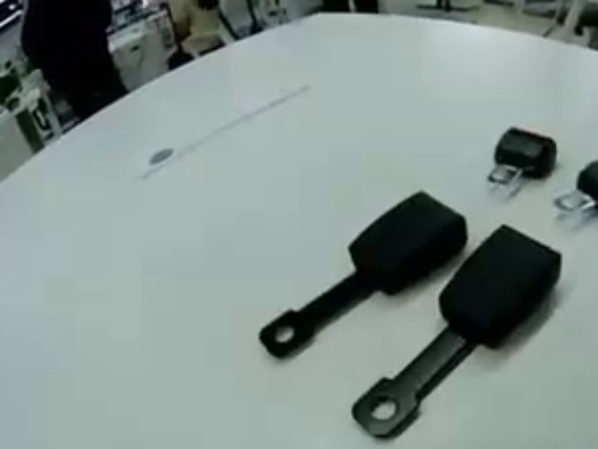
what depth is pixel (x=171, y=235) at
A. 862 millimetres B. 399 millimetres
B.
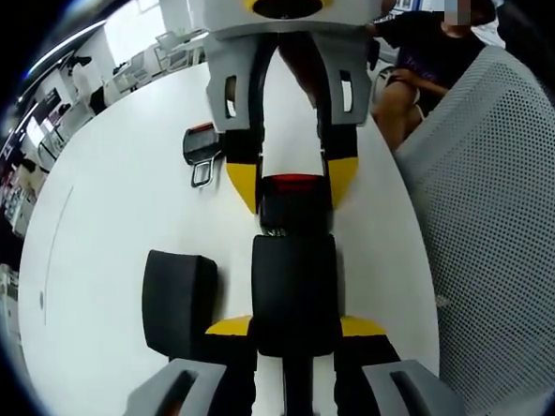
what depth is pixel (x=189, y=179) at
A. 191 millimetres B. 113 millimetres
A.
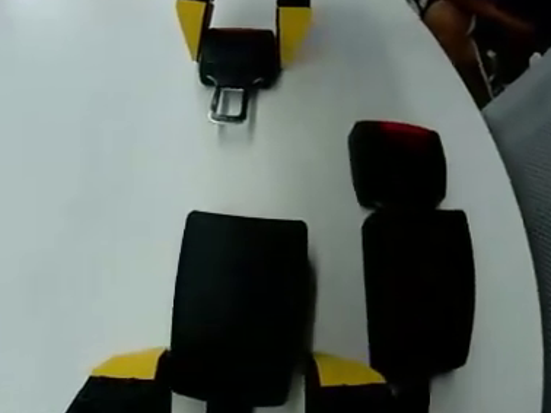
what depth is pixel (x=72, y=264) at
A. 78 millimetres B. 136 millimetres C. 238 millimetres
B.
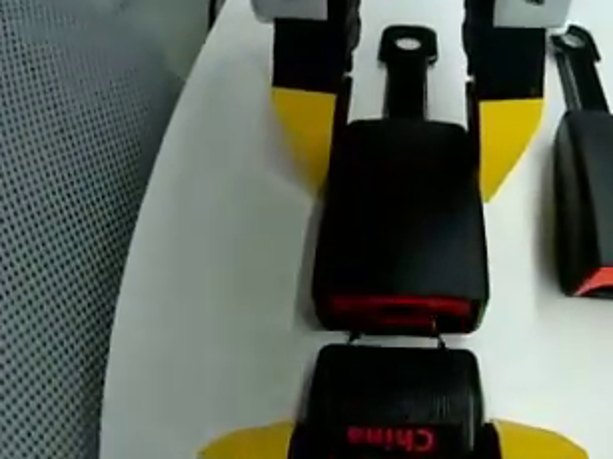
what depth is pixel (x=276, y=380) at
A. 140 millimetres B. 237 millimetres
A.
